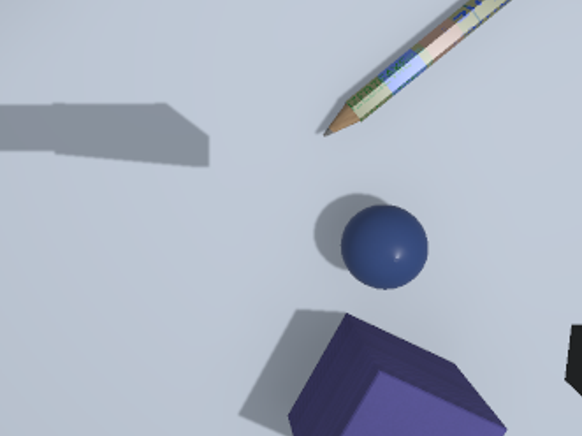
Input: Work out how far the cube at (x=389, y=421) is from the camera's viewpoint. A rough figure will do.
Output: 0.23 metres
Input: Q: distance between point (x=229, y=160) and the ball at (x=384, y=247)? A rough figure will do.
Output: 0.06 metres
Input: Please report the distance between the lens and the ball at (x=384, y=247). A rough figure will do.
Output: 0.23 metres
Input: What's the camera's distance to the pencil at (x=468, y=18)? A rough figure will do.
Output: 0.23 metres
Input: What's the as-the-crow-flies distance from the cube at (x=389, y=421) to the pencil at (x=468, y=18)? A rough figure will do.
Output: 0.13 metres
Input: From the camera's point of view, is point (x=391, y=278) more than 0.5 metres away?
Output: no
Input: Estimate how far point (x=250, y=406) lies from point (x=218, y=122) in the physical scene. A rough figure will do.
Output: 0.11 metres
